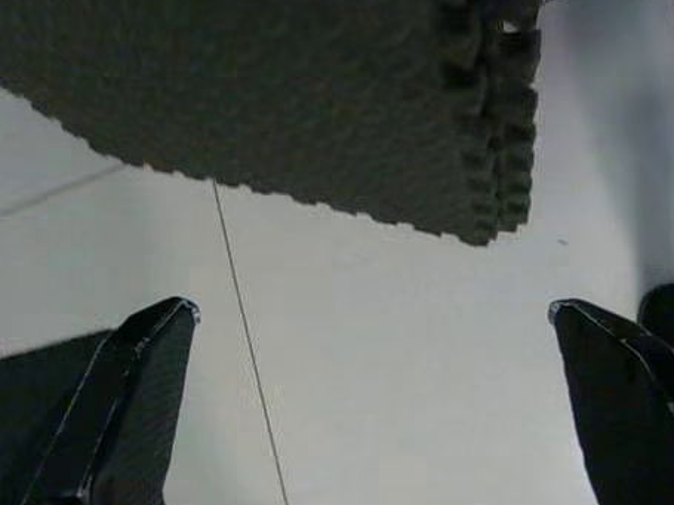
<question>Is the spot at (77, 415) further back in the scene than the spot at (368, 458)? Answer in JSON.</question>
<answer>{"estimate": false}</answer>
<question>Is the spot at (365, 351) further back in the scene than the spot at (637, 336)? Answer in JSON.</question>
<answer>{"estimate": true}</answer>
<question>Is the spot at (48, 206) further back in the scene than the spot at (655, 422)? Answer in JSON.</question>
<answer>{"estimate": true}</answer>
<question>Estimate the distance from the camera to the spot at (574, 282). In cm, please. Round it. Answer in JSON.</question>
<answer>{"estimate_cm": 62}</answer>
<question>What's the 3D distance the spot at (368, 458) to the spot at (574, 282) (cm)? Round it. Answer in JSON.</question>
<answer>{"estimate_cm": 31}</answer>
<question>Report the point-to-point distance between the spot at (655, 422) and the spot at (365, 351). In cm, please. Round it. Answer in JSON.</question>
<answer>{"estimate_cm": 64}</answer>
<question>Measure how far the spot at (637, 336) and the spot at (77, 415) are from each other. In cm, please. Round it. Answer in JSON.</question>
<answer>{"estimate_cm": 8}</answer>
